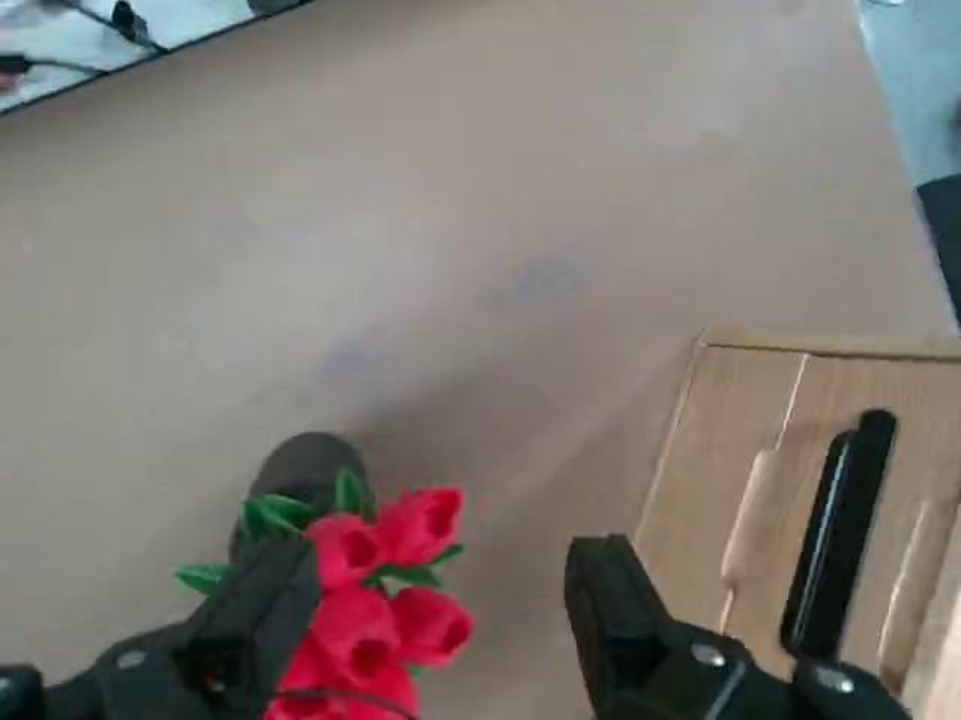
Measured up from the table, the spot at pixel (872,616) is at 0.283 metres.
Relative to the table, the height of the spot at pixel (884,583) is 0.283 metres.
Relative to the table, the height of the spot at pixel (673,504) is 0.049 metres.
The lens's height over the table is 0.572 metres.
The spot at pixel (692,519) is 0.085 metres above the table.
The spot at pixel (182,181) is 0.000 metres above the table.
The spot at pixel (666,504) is 0.037 metres above the table.
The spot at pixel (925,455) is 0.284 metres above the table.
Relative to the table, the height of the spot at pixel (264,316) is 0.000 metres.
